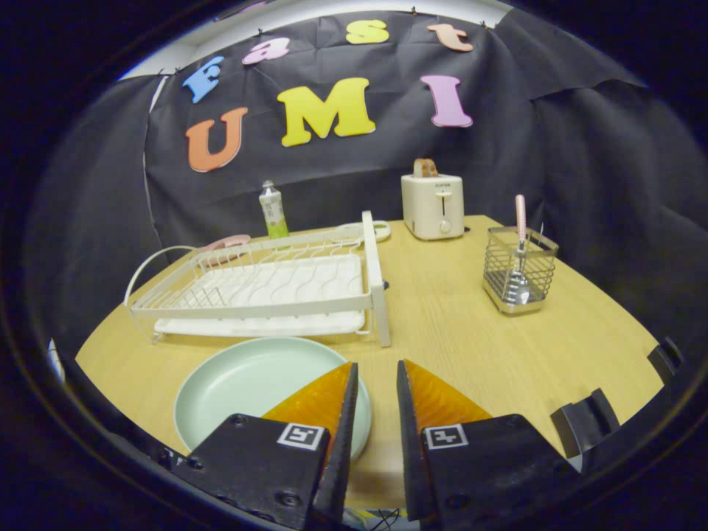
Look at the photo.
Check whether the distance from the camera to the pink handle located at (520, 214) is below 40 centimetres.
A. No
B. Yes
B. Yes
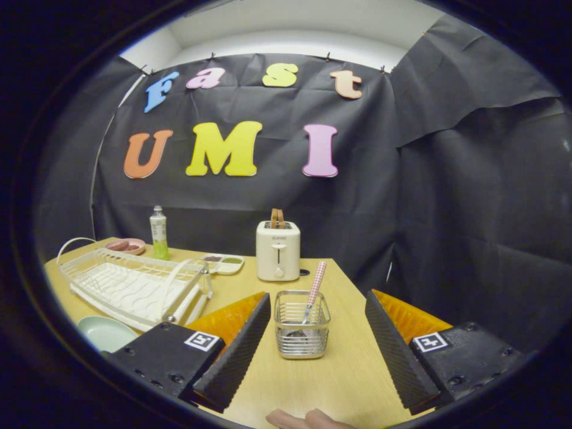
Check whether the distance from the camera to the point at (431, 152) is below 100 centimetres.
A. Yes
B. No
A. Yes
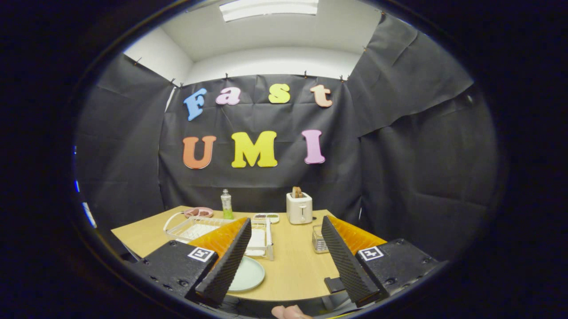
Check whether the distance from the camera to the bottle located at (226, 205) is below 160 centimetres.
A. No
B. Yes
B. Yes
